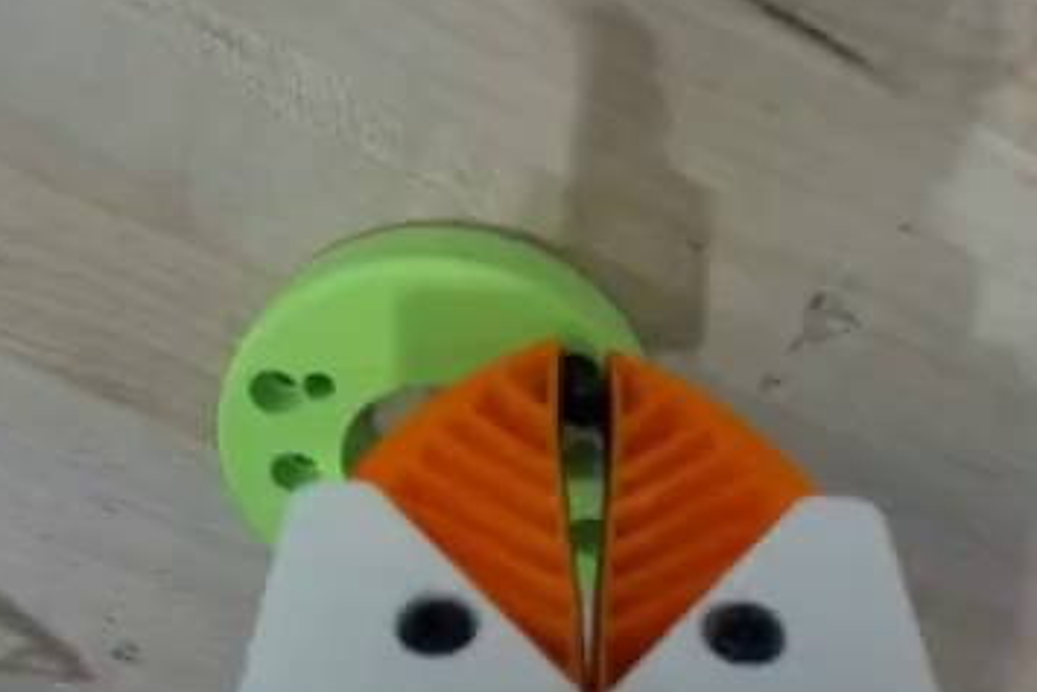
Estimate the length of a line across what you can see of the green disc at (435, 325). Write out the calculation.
Real span: about 7.6 cm
Endpoints: (220, 438), (559, 261)
Span in pixels = sqrt((559 - 220)^2 + (438 - 261)^2) = 382 px
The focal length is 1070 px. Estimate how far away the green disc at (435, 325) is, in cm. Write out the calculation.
Depth = focal length * real span / span in pixels = 1070 * 7.6 / 382 = 21.3 cm
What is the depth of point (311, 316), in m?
0.20
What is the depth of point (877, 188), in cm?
19.9
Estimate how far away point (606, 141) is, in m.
0.20
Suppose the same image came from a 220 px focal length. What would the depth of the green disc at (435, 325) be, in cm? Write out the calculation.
Depth = focal length * real span / span in pixels = 220 * 7.6 / 382 = 4.4 cm
